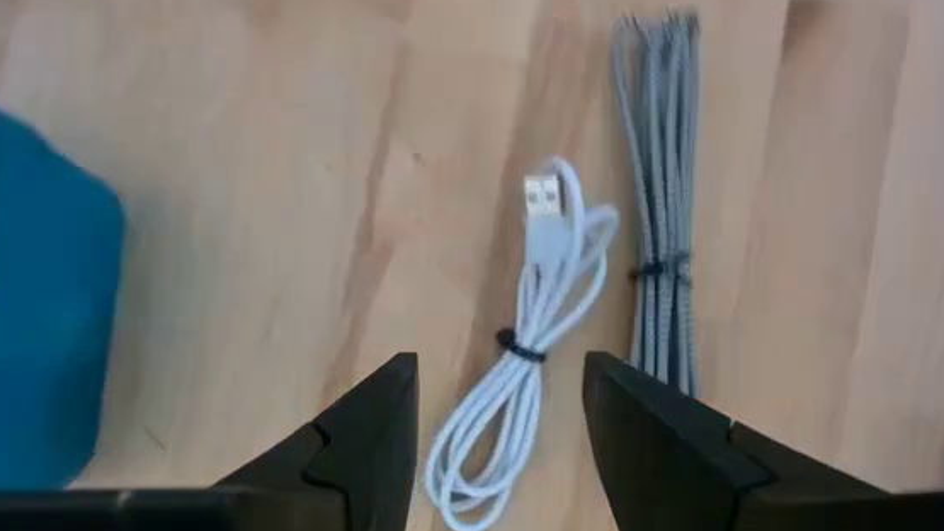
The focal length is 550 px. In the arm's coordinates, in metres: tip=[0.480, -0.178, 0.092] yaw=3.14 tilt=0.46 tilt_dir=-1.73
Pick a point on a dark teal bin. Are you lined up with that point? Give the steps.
Dark teal bin: pixel (7, 215)
Spot straight below the gripper: (458, 355)
Offset right in the picture ≈ -0.123 m
Offset up in the picture ≈ 0.039 m
Picture right, in the arm's axes = (cos(yaw), sin(yaw)) = (cos(3.14), sin(3.14)) = (-1.000, 0.002)
Picture up, in the arm's axes = (-sin(yaw), cos(yaw)) = (-0.002, -1.000)
Move = offset right × picture right + offset up × picture up = -0.123 × (-1.000, 0.002) + 0.039 × (-0.002, -1.000) = (0.123, -0.039) m
New position = tip + move = (0.480, -0.178) + (0.123, -0.039) = (0.603, -0.217) m
Distance to move = √(0.123² + (-0.039)²) = 0.129 m
Lined up (within 0.02 m)? 0.129 ≥ 0.02, so no
